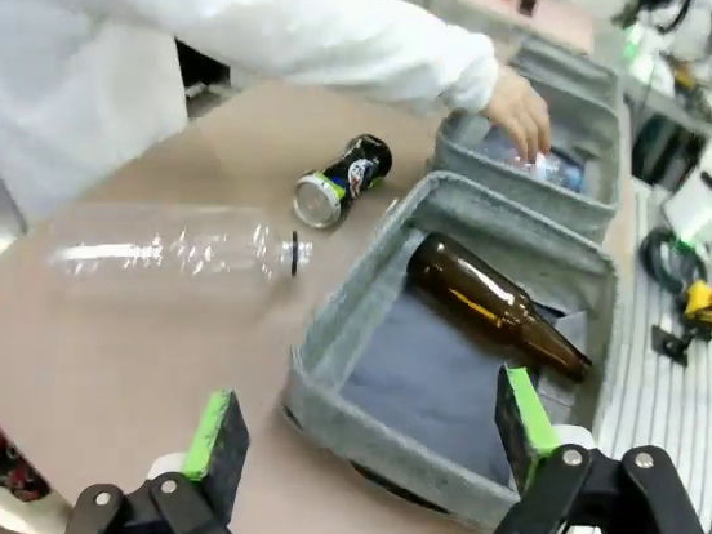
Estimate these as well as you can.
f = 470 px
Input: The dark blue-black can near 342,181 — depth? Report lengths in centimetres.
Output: 48.3 cm
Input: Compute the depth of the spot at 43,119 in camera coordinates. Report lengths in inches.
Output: 17.1 in
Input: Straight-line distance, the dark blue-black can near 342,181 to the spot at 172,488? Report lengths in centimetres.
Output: 41.8 cm
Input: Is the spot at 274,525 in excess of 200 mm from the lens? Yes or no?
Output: yes
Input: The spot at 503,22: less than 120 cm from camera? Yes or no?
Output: no
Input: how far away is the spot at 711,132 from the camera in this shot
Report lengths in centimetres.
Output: 149.7 cm
